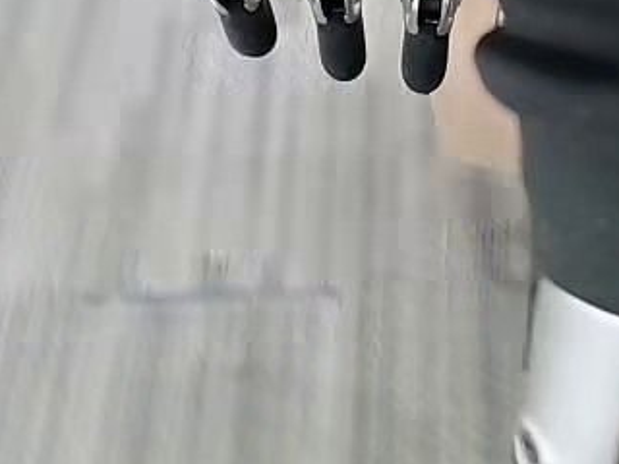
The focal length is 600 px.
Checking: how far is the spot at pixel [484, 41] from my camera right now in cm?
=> 6.1 centimeters
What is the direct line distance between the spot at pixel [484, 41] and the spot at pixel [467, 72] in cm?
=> 42.8 centimeters
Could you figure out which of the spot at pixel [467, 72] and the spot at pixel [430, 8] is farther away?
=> The spot at pixel [467, 72]
